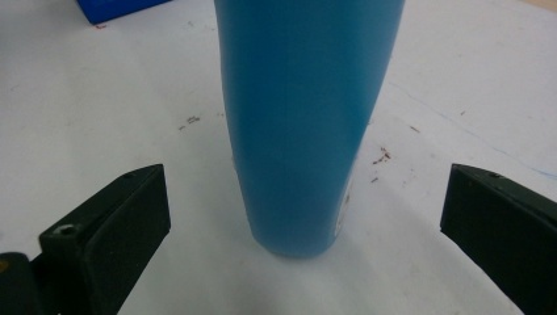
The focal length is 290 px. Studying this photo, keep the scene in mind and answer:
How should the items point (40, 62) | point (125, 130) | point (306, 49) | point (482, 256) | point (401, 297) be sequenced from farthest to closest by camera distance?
1. point (40, 62)
2. point (125, 130)
3. point (401, 297)
4. point (482, 256)
5. point (306, 49)

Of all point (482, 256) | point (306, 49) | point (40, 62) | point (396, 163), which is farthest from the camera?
point (40, 62)

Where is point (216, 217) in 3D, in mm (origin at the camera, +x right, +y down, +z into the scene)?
(-34, 33, 155)

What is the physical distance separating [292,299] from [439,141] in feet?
0.434

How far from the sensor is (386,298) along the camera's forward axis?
4.97 inches

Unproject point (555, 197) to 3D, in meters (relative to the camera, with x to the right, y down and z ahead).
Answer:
(0.148, 0.022, 0.152)

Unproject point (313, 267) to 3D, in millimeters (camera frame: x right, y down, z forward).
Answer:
(17, 53, 136)

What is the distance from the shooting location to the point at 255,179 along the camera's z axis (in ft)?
0.297

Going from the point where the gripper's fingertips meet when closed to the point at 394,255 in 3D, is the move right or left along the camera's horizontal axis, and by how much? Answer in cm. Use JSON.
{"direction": "right", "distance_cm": 4.8}

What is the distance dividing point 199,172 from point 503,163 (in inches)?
7.14

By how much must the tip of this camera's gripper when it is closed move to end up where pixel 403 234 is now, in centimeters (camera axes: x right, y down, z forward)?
(5.5, 3.3, 3.2)

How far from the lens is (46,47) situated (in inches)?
10.76

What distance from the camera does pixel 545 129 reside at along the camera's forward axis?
0.594 ft

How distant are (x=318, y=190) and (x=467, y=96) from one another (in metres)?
0.177

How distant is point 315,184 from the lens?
88 millimetres

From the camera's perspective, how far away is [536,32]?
250 millimetres

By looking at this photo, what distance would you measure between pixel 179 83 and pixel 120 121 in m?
0.054

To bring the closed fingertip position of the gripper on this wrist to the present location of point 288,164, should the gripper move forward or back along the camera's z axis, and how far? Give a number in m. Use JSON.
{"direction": "back", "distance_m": 0.030}

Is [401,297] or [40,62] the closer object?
[401,297]

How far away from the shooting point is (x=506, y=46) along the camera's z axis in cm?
23.9

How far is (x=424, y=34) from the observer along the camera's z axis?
10.11 inches

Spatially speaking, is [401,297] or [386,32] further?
[401,297]

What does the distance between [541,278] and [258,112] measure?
0.076 metres

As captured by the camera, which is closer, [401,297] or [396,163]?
[401,297]

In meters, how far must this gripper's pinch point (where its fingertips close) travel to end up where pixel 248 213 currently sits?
0.026

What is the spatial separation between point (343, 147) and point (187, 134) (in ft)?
0.458

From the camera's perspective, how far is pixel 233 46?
0.066 meters
